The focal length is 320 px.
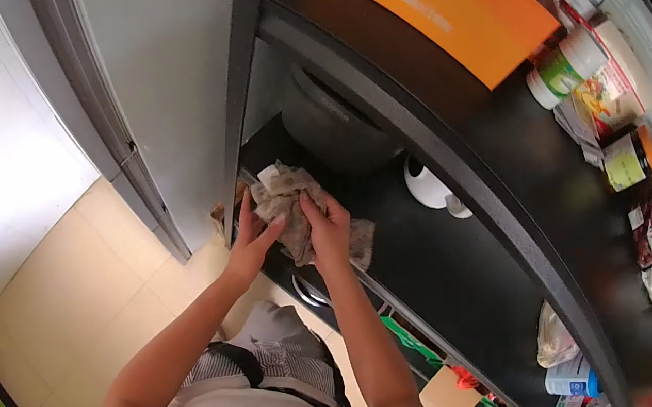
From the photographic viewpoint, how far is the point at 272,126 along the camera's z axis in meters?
0.64

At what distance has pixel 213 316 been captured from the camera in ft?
1.24

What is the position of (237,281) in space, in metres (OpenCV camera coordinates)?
(-0.116, 0.105, 0.402)

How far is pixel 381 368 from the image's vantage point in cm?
37.8

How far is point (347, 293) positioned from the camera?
1.372ft

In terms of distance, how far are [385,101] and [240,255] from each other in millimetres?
278

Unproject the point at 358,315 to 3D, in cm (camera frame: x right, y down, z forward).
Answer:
(4.7, 15.1, 41.0)

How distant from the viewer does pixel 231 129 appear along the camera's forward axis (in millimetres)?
492

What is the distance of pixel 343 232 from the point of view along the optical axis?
43.5 cm

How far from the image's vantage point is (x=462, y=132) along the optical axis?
33.1cm

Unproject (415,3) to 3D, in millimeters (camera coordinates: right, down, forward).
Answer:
(98, -201, 268)

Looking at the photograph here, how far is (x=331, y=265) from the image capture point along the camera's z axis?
0.42 metres

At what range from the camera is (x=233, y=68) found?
13.81 inches
